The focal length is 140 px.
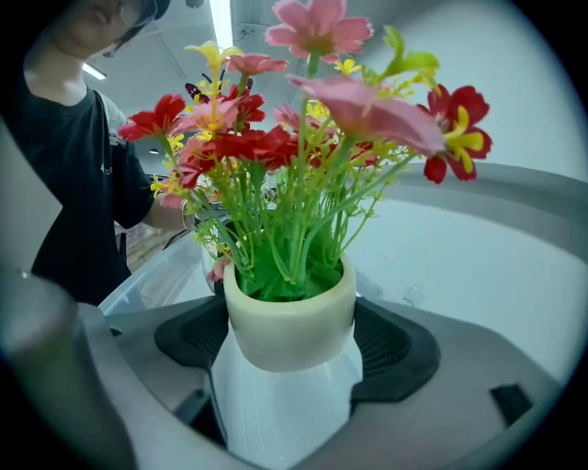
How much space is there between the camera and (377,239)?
83.3 cm

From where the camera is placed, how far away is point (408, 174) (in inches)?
24.72

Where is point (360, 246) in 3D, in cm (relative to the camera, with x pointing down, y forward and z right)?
(12.5, 97.2, 51.1)

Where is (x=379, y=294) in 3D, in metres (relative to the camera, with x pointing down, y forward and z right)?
(0.369, 0.677, 0.502)

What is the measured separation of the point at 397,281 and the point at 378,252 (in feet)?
0.729

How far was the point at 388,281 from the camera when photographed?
27.03 inches

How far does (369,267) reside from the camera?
2.781ft

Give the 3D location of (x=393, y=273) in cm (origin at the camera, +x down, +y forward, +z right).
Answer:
(24.6, 66.6, 57.5)

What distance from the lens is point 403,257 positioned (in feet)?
2.055

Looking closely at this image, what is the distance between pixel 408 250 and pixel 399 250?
0.058m

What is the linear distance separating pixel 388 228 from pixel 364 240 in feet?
0.713

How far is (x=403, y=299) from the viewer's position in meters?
0.554

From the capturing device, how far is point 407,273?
0.585 m

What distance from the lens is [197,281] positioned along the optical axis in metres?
0.519

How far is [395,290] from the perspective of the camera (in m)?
0.626
